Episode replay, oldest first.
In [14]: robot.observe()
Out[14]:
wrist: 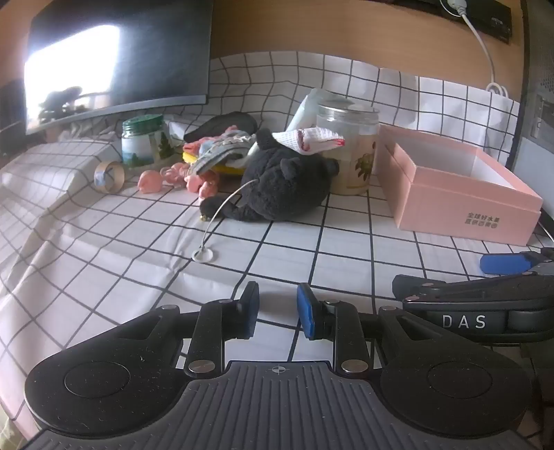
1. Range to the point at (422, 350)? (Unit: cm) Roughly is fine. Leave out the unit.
6
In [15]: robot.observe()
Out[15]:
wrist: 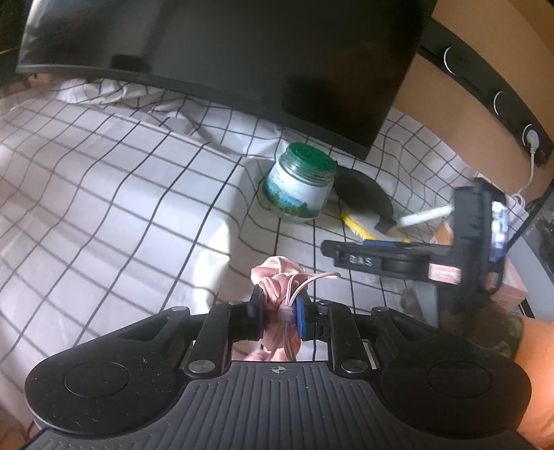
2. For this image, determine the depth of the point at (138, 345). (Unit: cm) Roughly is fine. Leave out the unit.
6
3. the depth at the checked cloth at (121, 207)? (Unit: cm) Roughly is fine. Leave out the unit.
21
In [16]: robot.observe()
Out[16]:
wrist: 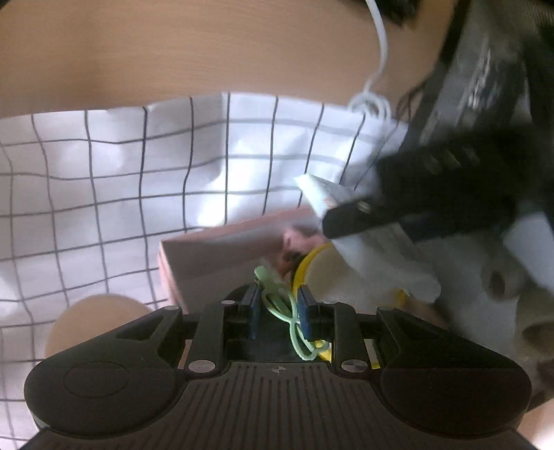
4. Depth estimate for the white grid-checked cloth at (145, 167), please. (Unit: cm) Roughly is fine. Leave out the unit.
19
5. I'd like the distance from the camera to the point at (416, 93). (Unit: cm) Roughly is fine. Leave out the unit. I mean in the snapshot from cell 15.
40
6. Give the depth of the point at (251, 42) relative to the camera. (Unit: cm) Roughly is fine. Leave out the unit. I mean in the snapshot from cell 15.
28
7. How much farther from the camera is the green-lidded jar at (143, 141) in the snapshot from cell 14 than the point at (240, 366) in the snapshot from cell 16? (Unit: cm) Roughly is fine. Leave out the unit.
25
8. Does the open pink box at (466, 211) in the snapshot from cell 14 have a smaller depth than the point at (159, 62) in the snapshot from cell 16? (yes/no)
No.
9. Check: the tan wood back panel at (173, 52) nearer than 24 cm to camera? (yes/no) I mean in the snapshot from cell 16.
Yes.
